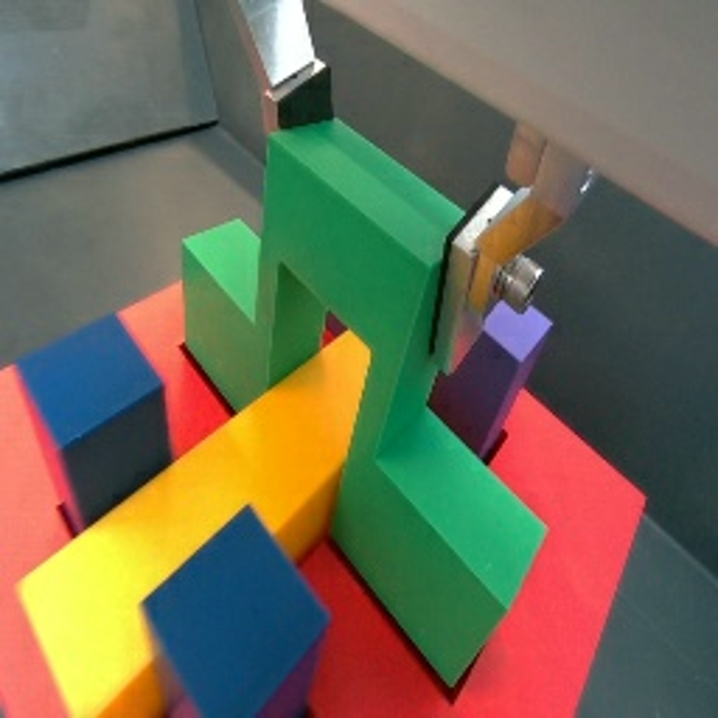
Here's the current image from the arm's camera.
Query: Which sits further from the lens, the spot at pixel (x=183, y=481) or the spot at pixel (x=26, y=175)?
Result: the spot at pixel (x=26, y=175)
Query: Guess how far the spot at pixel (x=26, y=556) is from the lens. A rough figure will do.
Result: about 6 in
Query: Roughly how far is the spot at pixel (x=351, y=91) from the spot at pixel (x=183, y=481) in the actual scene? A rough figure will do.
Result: about 12 in
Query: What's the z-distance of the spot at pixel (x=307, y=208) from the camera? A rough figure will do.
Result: about 6 in
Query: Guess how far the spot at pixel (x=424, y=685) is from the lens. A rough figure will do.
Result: about 6 in
